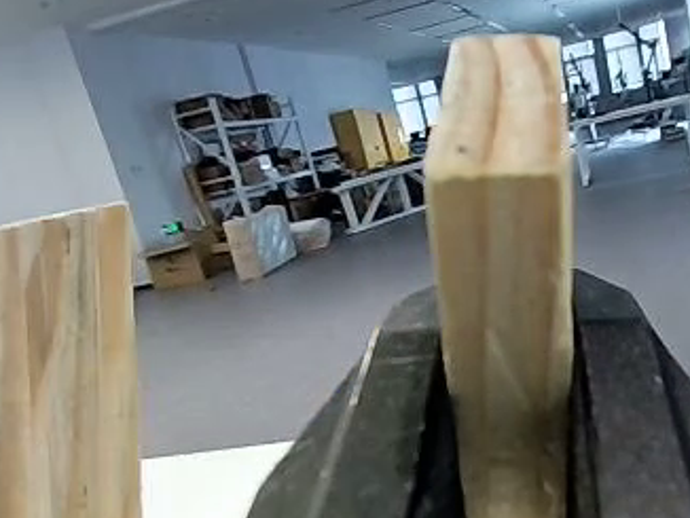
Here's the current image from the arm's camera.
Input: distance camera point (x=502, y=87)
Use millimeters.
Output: Looks like 68 millimeters.
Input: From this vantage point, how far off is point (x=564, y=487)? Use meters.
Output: 0.073 meters or so.
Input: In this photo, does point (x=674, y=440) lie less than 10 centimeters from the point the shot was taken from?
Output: yes
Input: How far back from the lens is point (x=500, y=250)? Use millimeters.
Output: Its depth is about 60 millimeters.
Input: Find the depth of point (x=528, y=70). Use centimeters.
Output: Close to 7.0 centimeters.
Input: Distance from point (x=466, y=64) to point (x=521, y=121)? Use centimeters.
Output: They're about 1.4 centimeters apart.
